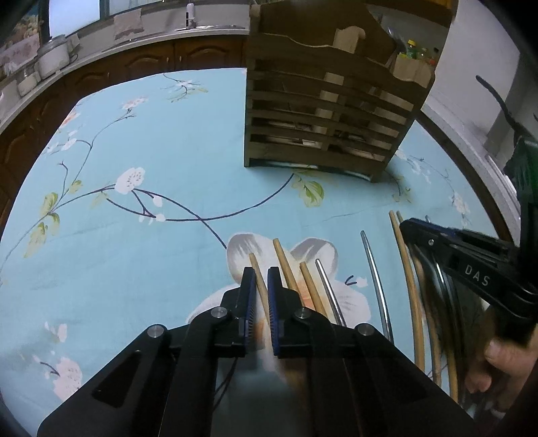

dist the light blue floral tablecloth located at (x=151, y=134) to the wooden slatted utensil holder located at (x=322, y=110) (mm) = 181
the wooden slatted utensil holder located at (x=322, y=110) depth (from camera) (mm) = 134
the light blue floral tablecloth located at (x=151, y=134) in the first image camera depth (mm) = 198
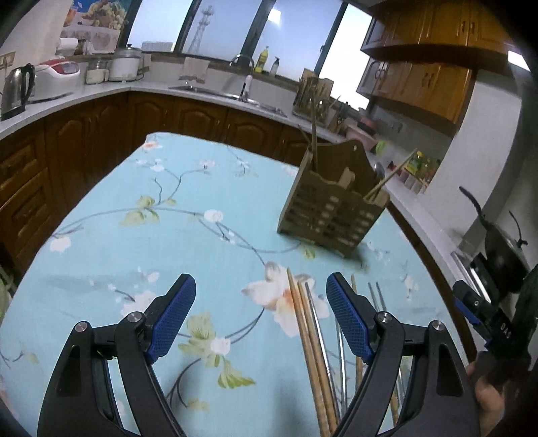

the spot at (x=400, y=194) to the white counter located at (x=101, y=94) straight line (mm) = 1535
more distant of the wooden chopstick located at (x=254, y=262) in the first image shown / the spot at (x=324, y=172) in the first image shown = spot at (x=324, y=172) in the first image shown
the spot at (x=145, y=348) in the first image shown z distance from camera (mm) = 51
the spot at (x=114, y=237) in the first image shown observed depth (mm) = 128
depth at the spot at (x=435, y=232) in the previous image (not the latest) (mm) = 120
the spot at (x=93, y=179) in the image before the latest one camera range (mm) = 155
